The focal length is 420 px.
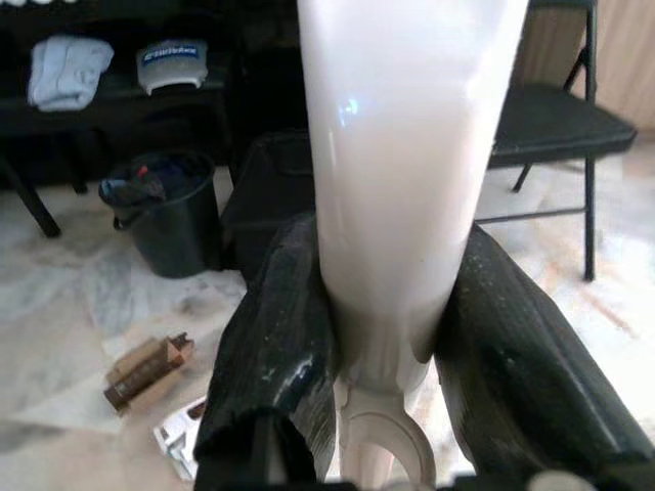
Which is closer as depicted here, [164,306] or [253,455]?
[253,455]

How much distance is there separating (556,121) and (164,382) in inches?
38.69

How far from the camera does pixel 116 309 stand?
1.06 m

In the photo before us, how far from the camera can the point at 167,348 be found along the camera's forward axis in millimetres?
899

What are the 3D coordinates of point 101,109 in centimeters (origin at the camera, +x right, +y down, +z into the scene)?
(-55.1, -31.8, 100.5)

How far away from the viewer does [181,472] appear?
76.9 centimetres

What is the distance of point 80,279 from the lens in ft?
3.79

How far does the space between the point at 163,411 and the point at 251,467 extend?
0.89 meters

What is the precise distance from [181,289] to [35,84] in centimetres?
59.5

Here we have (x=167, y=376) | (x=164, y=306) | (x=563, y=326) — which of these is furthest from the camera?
(x=164, y=306)

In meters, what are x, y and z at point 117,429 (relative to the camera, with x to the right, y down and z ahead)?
(-0.429, 0.382, 0.840)

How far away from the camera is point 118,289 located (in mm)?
1120

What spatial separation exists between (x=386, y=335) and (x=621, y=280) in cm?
121.7

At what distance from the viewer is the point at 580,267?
1082 mm

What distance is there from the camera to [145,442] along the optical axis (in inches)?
32.17

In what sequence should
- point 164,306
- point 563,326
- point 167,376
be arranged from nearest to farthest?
point 563,326 < point 167,376 < point 164,306

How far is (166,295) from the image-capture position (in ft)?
3.58

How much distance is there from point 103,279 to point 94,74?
53.8 cm

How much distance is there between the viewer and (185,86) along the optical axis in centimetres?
101.1

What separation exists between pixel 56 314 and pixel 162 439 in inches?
20.38

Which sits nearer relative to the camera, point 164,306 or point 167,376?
point 167,376

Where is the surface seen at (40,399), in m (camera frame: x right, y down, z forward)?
(-0.621, 0.342, 0.892)
